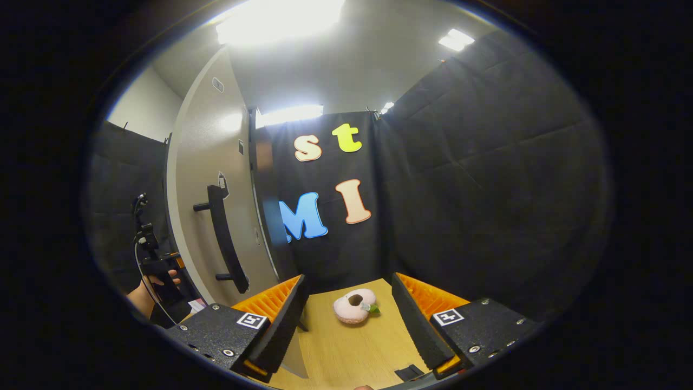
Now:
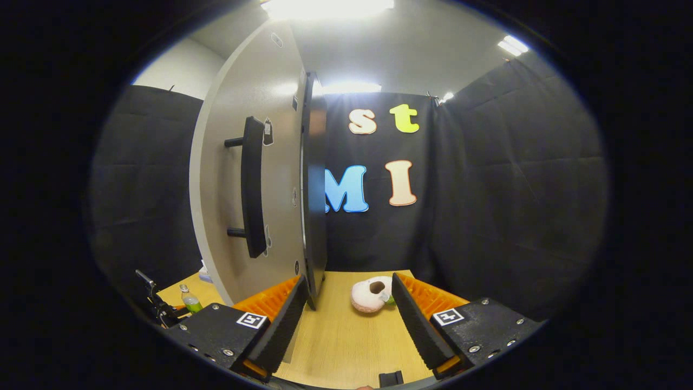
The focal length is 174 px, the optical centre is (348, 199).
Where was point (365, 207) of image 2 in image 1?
[324, 230]
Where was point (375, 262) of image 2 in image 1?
[347, 279]
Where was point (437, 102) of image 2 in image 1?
[376, 115]
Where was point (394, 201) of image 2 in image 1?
[350, 219]
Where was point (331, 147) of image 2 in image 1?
[281, 178]
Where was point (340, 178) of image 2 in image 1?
[295, 207]
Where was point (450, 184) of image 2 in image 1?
[400, 193]
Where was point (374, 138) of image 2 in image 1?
[321, 163]
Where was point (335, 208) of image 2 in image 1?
[297, 236]
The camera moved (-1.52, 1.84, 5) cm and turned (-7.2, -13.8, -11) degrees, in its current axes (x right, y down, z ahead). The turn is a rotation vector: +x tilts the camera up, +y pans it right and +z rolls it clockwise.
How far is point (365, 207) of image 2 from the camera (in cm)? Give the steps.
Match in image 1: (324, 230)
Lens distortion: small
Corrected for the turn = (324, 230) rotated by (7.2, 13.8, 11) degrees = (363, 207)
Disparity in x = 363 - 365 = -2 px, too small to triangulate
Depth ≈ 99.7 cm
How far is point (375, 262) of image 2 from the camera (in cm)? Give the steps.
Match in image 1: (347, 279)
Lens distortion: too large to triangulate
Depth ≈ 97.6 cm
